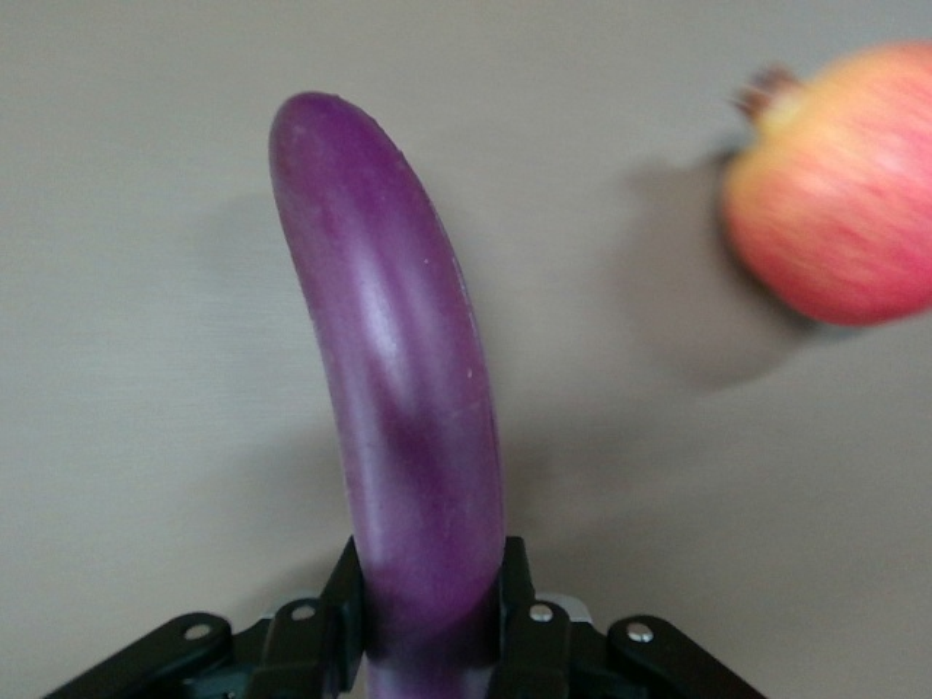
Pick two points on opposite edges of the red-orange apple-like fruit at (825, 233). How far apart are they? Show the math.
Actual size ≈ 7.2 cm
Edge pixels: (825, 69), (825, 322)
Apparent size = 322 − 69 = 253 px
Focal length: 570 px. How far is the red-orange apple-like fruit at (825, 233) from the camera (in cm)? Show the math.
Distance from the camera = focal length × actual size / apparent size = 570 × 7.2 / 253 = 16.2 cm
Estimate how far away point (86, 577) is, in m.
0.171
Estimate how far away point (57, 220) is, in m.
0.175
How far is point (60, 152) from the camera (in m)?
0.176
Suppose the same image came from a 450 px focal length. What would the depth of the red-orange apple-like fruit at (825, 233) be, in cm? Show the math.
Distance from the camera = focal length × actual size / apparent size = 450 × 7.2 / 253 = 12.8 cm
